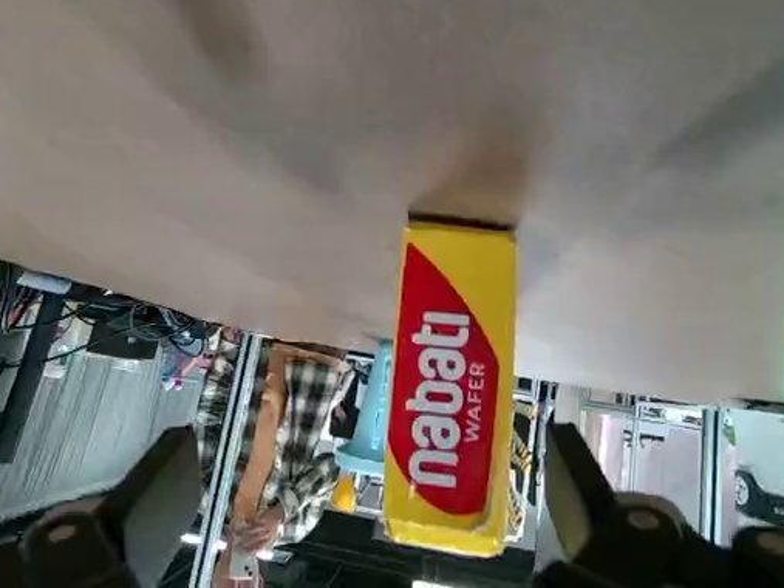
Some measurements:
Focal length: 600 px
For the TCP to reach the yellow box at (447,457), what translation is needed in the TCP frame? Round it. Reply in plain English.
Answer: Roughly 2 centimeters to the right, 1 centimeter down and 1 centimeter forward.
